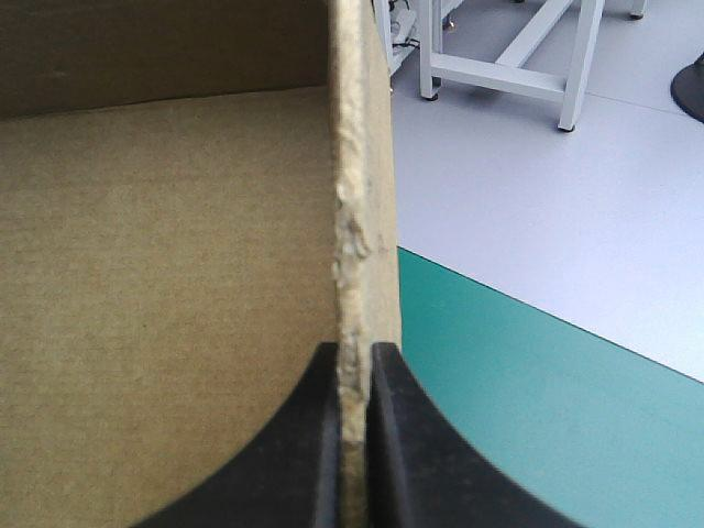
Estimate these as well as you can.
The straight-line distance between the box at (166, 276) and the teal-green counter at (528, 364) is 41.2 centimeters.
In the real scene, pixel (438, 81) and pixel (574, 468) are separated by 221.0 centimeters, point to point.
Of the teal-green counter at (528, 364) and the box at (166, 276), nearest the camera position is the box.
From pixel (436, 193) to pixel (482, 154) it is 27.6 centimeters.
